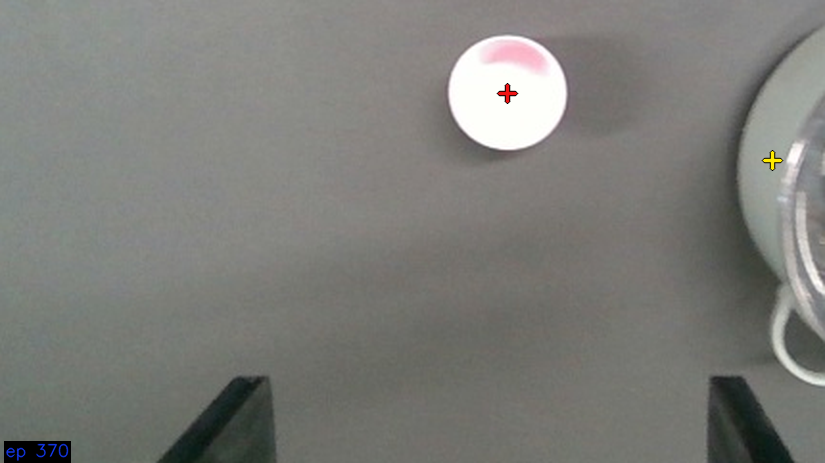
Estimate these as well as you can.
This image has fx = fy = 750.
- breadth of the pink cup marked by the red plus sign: 8.6 cm
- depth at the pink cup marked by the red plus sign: 54.6 cm
